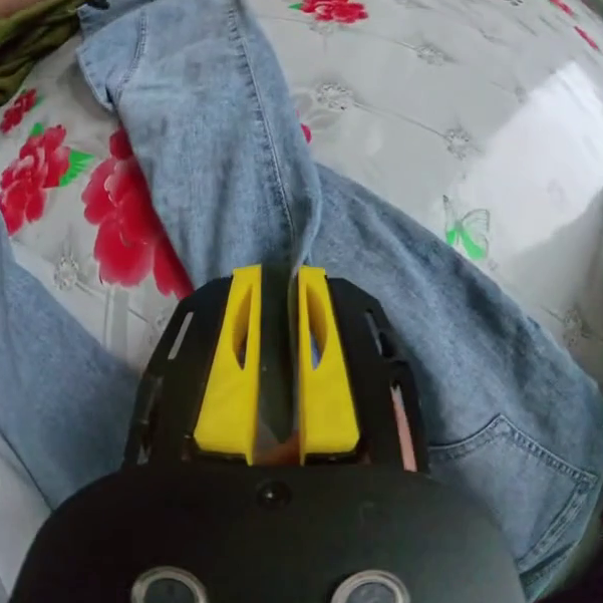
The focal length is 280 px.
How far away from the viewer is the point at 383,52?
0.701 ft

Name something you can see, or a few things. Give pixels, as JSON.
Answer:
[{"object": "light blue jeans", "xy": [220, 116]}]

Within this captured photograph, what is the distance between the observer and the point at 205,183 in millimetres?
176

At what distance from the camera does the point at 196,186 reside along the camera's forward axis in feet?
0.576

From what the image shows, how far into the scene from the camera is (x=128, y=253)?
0.189 m

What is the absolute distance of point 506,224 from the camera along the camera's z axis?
0.198 meters

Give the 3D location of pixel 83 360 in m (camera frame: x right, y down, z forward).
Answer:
(-0.172, 0.051, 0.181)

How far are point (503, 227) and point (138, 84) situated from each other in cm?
34.9

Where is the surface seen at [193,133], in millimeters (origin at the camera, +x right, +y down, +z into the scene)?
(-80, -128, 181)

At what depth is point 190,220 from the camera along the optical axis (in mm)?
173

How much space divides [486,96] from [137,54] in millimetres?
374

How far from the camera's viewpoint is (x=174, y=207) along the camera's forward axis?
174mm

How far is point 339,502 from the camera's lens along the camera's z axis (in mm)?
48

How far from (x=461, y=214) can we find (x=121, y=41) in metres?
0.392

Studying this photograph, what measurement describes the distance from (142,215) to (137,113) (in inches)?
3.74
